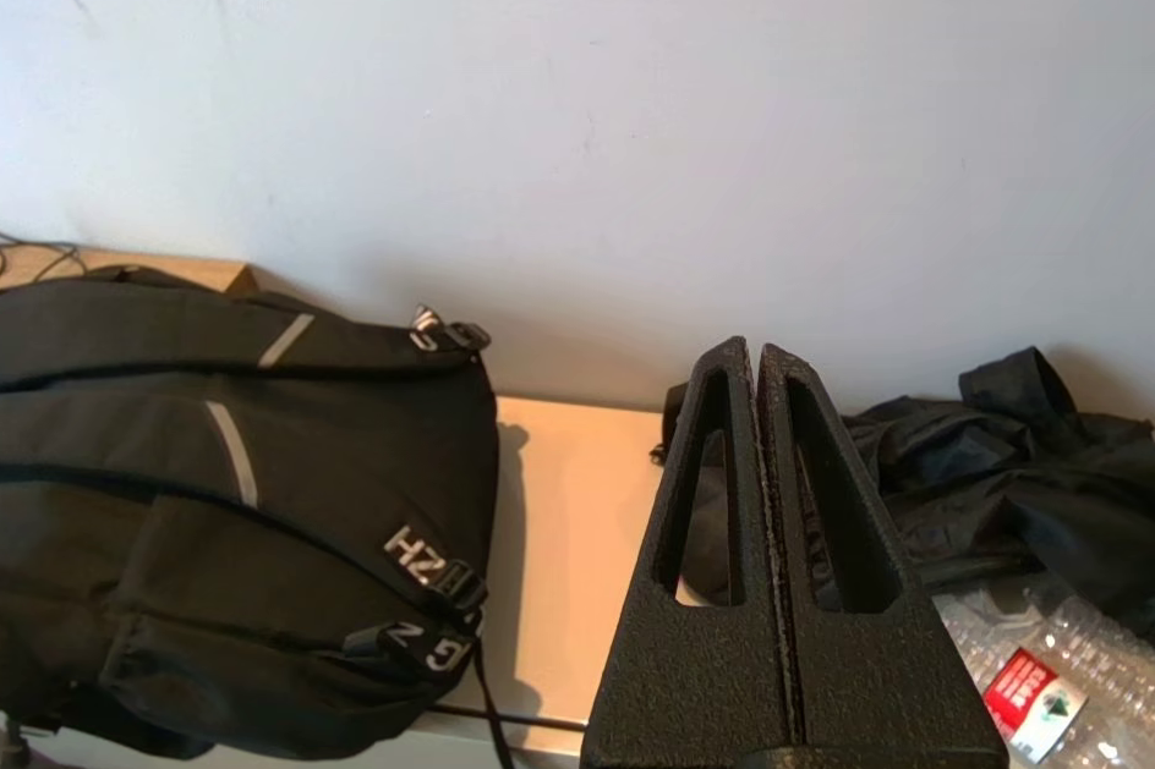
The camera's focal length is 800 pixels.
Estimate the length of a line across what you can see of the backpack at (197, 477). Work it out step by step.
Real size ≈ 33.6 cm
Edge pixels: (185, 755), (206, 288)
Size in pixels = sqrt((206 - 185)^2 + (755 - 288)^2) = 467 px
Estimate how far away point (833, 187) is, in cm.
63.4
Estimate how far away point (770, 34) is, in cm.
55.5
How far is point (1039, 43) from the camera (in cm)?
53.4
